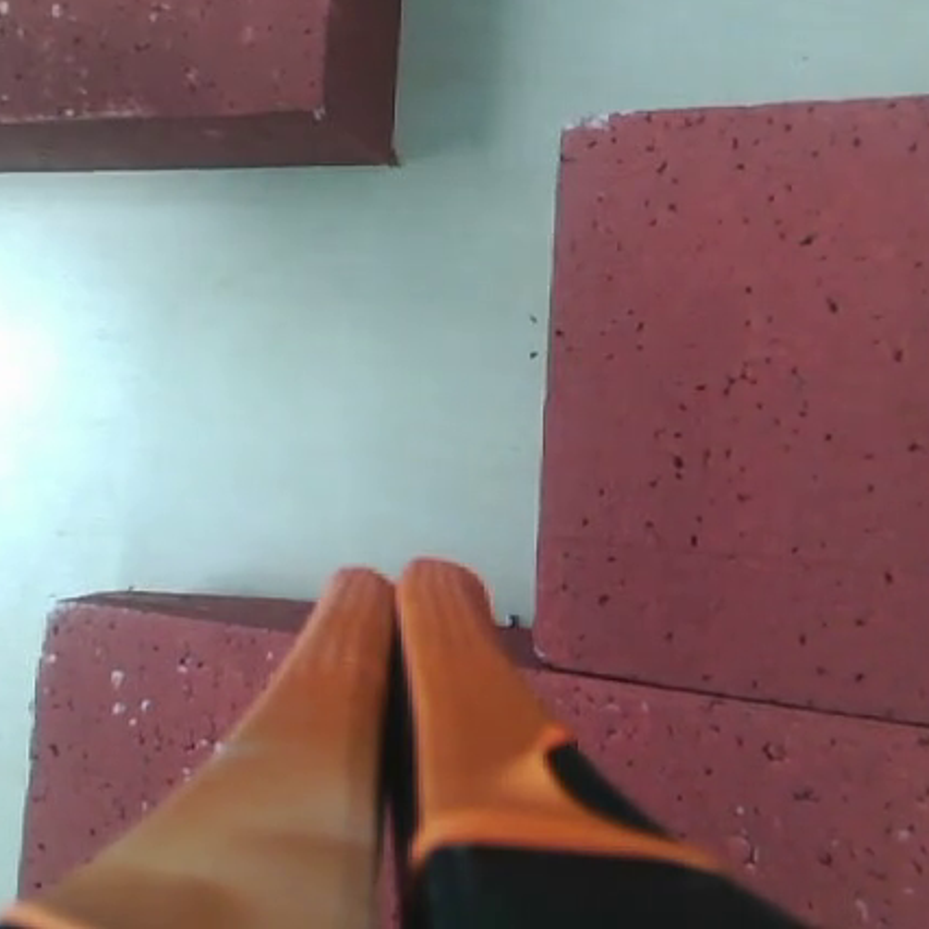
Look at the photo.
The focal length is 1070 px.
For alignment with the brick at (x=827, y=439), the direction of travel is right.
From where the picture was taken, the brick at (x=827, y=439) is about 20.8 cm away.
